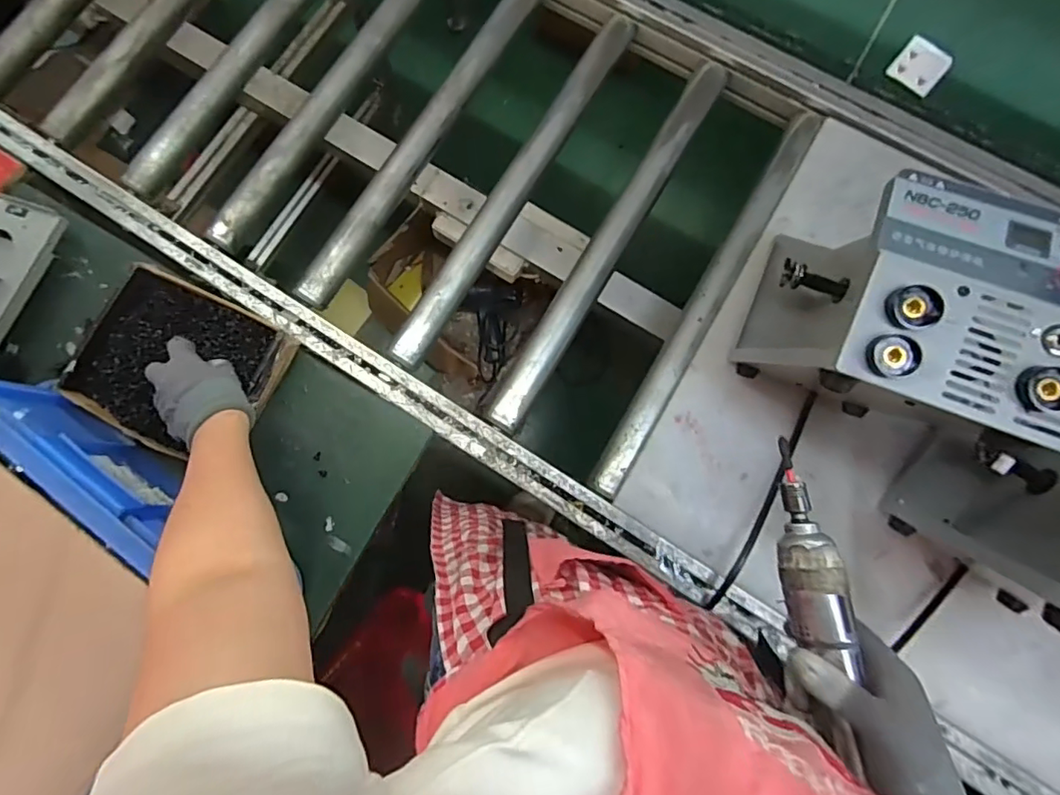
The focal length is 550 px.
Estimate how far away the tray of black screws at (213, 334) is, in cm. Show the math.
Edges: (102, 311), (259, 411)
Actual span ≈ 21.3 cm
Apparent span = √((259 − 102)² + (411 − 311)²) = 186 px
Distance from the camera = focal length × actual span / apparent span = 550 × 21.3 / 186 = 63.0 cm
